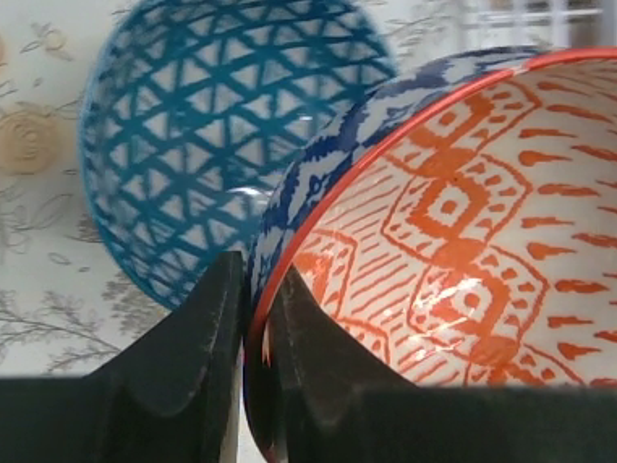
Could you estimate how far the spot at <141, 67> is from the camera in cm?
roughly 21.1 cm
dist the spot at <141, 67> to the spot at <36, 125> in cm?
roughly 7.0 cm
Does the spot at <525, 127> lie farther from the camera than the spot at <36, 125>? Answer yes or no.
no
